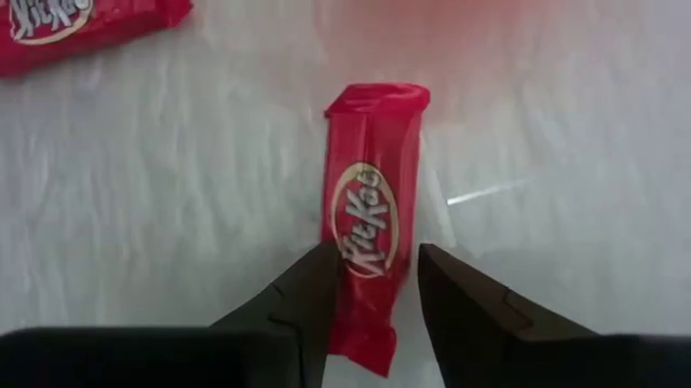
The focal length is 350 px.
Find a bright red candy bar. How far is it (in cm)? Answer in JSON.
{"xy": [375, 112], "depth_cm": 11.5}
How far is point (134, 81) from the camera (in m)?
0.130
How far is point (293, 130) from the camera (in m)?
0.124
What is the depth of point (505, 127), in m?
0.119
